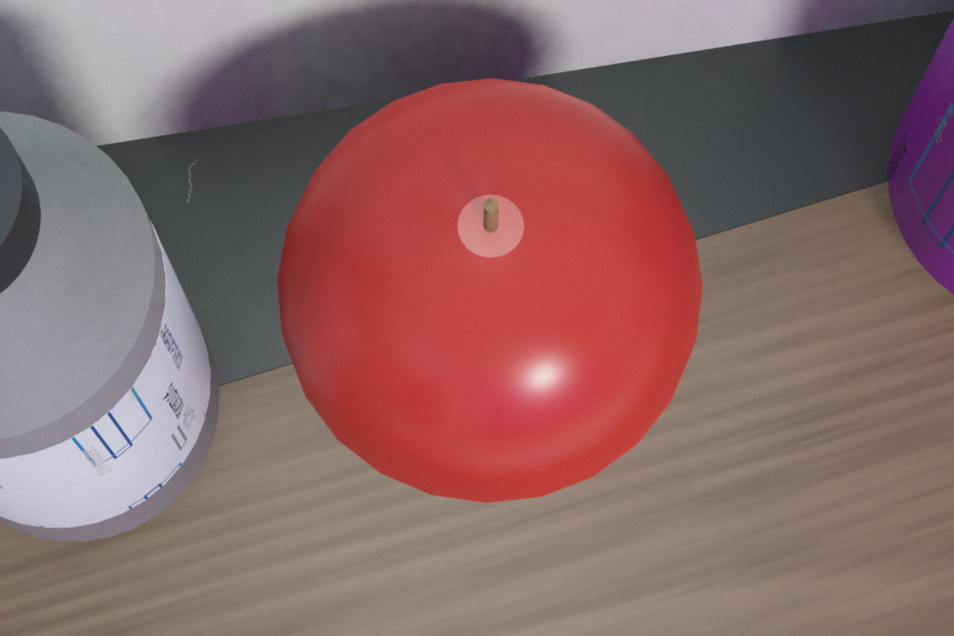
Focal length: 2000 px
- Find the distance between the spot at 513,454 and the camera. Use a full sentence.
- The camera's distance to the spot at 513,454 comes out to 13.8 inches.
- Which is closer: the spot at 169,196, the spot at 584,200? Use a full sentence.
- Of the spot at 584,200 and the spot at 169,196, the one nearer the lens is the spot at 584,200.
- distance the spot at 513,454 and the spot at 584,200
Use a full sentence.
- The direct distance between the spot at 513,454 and the spot at 584,200 works out to 1.8 inches.
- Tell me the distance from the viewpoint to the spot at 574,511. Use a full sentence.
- In this image, the depth of the spot at 574,511 is roughly 15.9 inches.
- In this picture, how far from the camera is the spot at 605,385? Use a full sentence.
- Measured from the camera, the spot at 605,385 is 13.7 inches away.
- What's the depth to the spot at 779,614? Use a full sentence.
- The distance from the camera to the spot at 779,614 is 15.6 inches.
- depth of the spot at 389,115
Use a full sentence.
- Looking through the camera, the spot at 389,115 is about 14.3 inches away.
